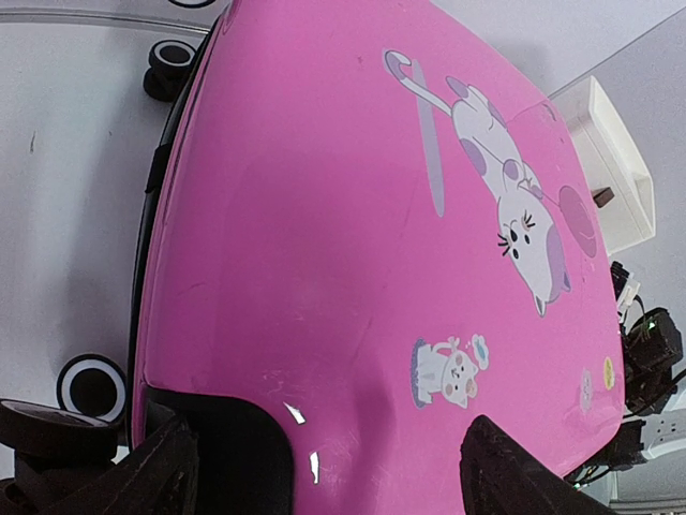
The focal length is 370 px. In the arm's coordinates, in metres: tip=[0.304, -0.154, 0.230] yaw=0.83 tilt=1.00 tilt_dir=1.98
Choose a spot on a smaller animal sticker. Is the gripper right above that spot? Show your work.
Smaller animal sticker: at (448, 371)
Spot straight below the gripper: (325, 440)
Offset right in the picture ≈ 0.051 m
Offset up in the picture ≈ 0.022 m
Picture right, in the arm's axes = (cos(yaw), sin(yaw)) = (cos(0.83), sin(0.83)) = (0.675, 0.738)
Picture up, in the arm's axes = (-sin(yaw), cos(yaw)) = (-0.738, 0.675)
Move = offset right × picture right + offset up × picture up = 0.051 × (0.675, 0.738) + 0.022 × (-0.738, 0.675) = (0.018, 0.052) m
Target = tip + move = (0.304, -0.154) + (0.018, 0.052) = (0.322, -0.102) m
Length of the move = √(0.018² + 0.052²) = 0.055 m
Lined up (within 0.02 m)? 0.055 ≥ 0.02, so no
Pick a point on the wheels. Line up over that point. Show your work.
Wheels: at (91, 386)
Spot straight below the gripper: (325, 440)
Offset right in the picture ≈ -0.079 m
Offset up in the picture ≈ 0.009 m
Picture right, in the arm's axes = (cos(yaw), sin(yaw)) = (cos(0.83), sin(0.83)) = (0.675, 0.738)
Picture up, in the arm's axes = (-sin(yaw), cos(yaw)) = (-0.738, 0.675)
Move = offset right × picture right + offset up × picture up = -0.079 × (0.675, 0.738) + 0.009 × (-0.738, 0.675) = (-0.060, -0.052) m
Target = tip + move = (0.304, -0.154) + (-0.060, -0.052) = (0.244, -0.206) m
Length of the move = √((-0.060)² + (-0.052)²) = 0.079 m
Lined up already (within 0.02 m)? 0.079 ≥ 0.02, so no
